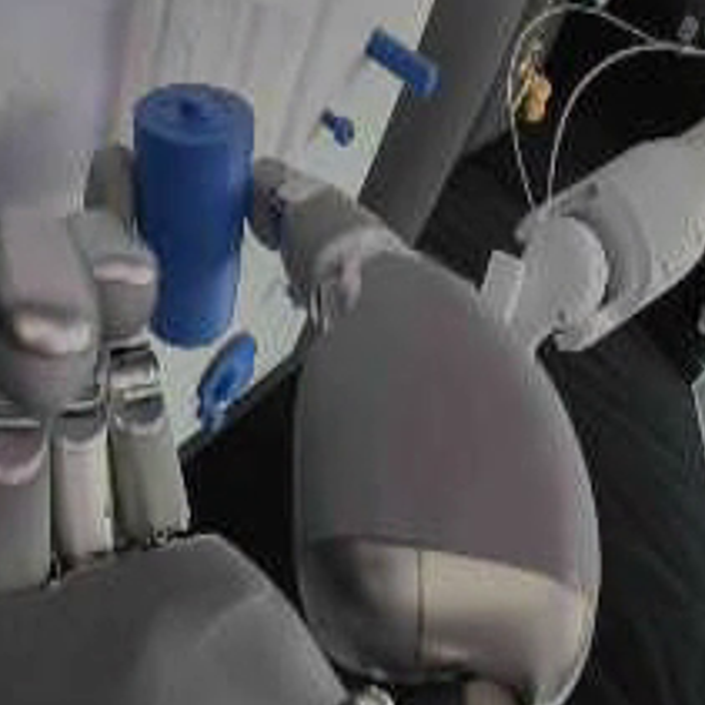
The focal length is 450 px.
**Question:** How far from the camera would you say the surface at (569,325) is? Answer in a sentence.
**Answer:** The z-distance from the camera to the surface at (569,325) is 401mm.

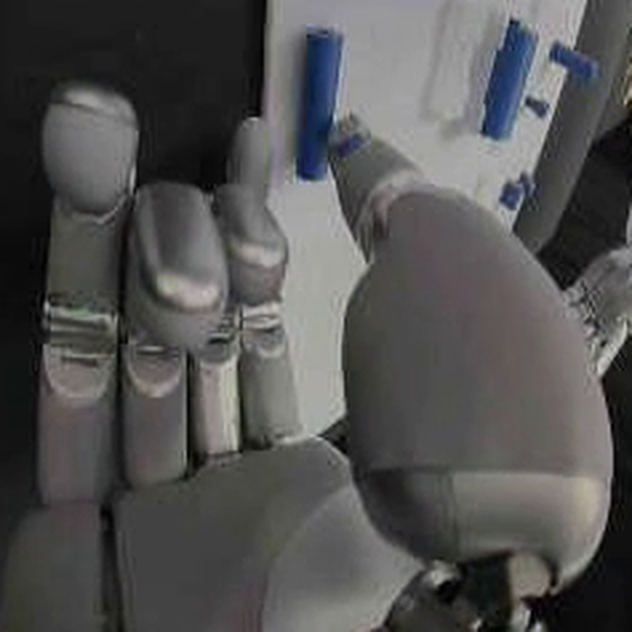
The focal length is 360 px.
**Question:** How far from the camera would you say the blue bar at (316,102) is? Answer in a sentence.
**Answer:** The z-distance from the camera to the blue bar at (316,102) is 121mm.

